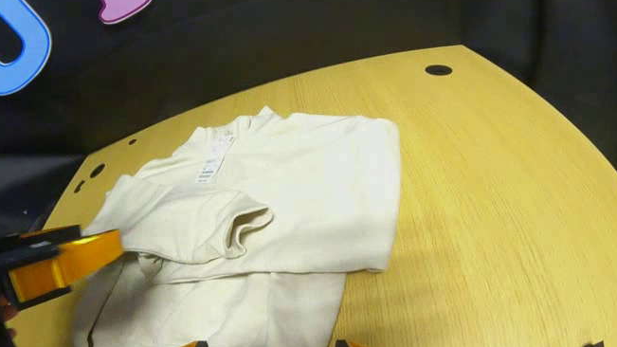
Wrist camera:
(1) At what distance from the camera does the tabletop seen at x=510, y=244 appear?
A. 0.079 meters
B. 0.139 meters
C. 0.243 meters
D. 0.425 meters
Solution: C. 0.243 meters
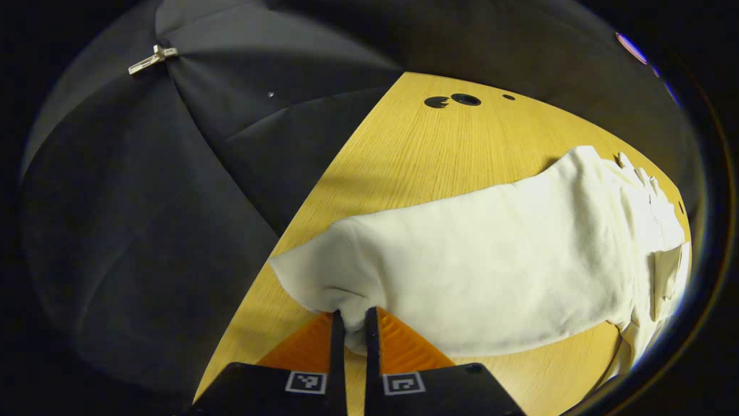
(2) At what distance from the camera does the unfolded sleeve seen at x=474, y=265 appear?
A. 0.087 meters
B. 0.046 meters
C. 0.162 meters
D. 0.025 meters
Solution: C. 0.162 meters
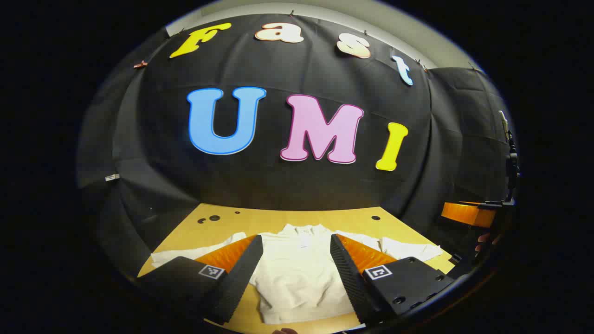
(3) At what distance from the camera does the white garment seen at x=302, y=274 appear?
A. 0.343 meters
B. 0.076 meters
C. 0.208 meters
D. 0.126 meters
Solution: A. 0.343 meters
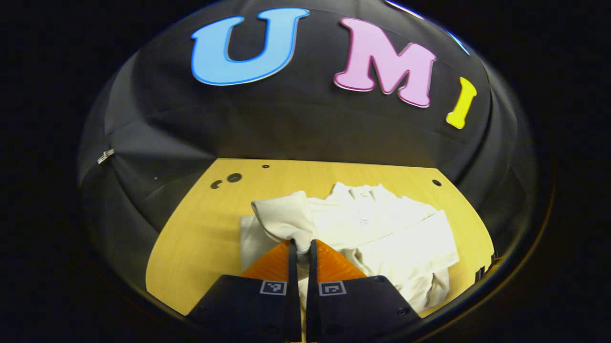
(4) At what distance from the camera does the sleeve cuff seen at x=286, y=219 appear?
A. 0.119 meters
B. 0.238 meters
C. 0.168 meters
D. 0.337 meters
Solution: C. 0.168 meters
